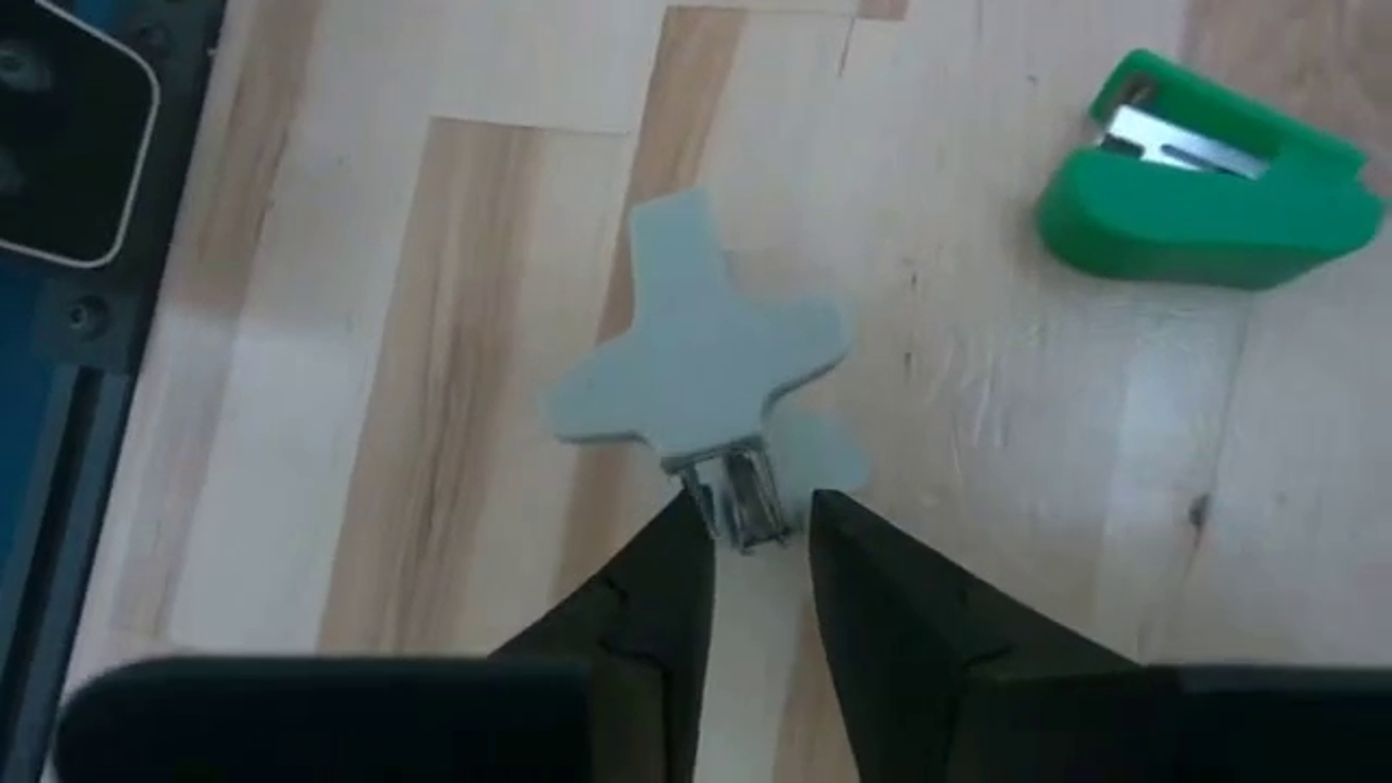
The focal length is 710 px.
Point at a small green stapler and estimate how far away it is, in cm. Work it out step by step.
Position in the image: (1214, 196)
Opposite edges: (1087, 148), (1330, 259)
Size in the image = √((1330 - 1087)² + (259 - 148)²) = 267 px
Real size ≈ 3.4 cm
Distance from the camera = focal length × real size / size in the image = 710 × 3.4 / 267 = 9.0 cm
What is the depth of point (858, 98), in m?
0.121
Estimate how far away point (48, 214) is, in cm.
12.3
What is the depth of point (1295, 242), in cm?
9.3
